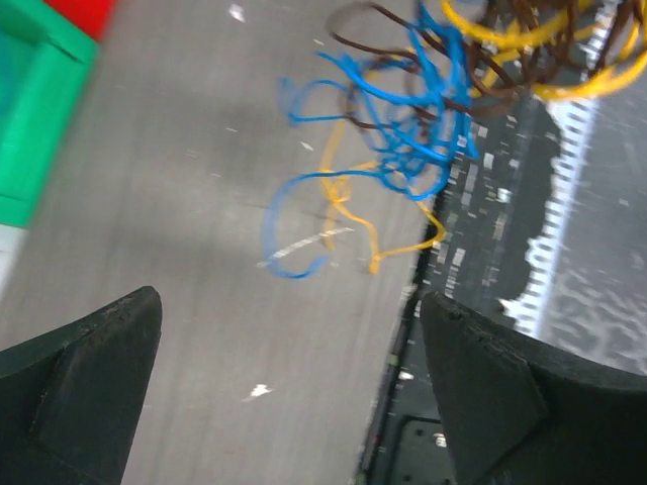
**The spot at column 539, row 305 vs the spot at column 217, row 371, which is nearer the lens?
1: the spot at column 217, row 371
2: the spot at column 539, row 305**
1

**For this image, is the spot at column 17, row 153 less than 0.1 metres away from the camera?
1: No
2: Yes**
1

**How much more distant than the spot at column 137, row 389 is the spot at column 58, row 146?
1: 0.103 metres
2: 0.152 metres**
2

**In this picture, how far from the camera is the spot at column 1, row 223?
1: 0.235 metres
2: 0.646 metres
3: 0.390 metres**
1

